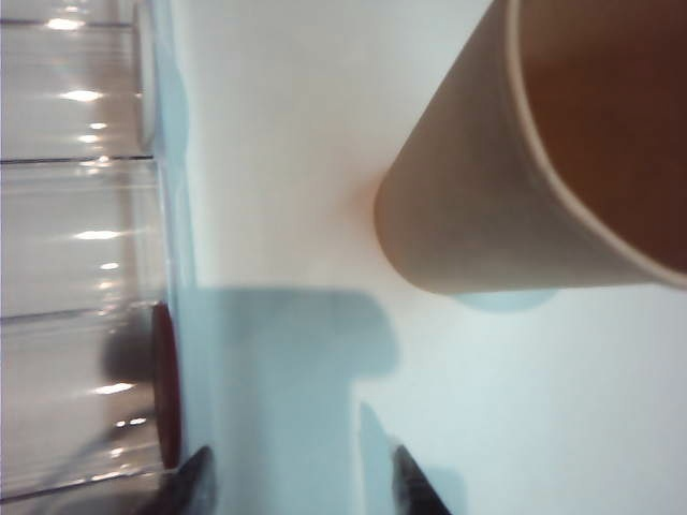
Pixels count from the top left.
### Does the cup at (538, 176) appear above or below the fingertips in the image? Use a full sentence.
The cup at (538, 176) appears above the fingertips in the image.

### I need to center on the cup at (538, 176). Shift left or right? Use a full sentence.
For alignment with the cup at (538, 176), the direction of travel is right.

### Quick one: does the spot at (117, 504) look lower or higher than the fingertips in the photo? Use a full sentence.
In the photo, the spot at (117, 504) appears lower than the fingertips.

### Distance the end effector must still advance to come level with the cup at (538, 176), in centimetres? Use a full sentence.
The approach depth from the fingertips to the cup at (538, 176) is about 0.9 cm.

